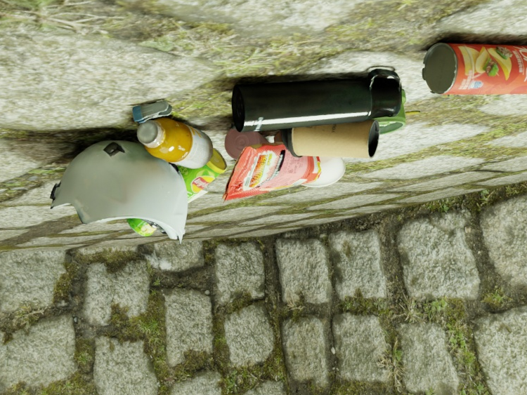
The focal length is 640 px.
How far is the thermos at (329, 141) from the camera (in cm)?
101.0
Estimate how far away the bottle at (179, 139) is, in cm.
104.6
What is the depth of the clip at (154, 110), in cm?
93.6
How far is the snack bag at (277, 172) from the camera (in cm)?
114.2
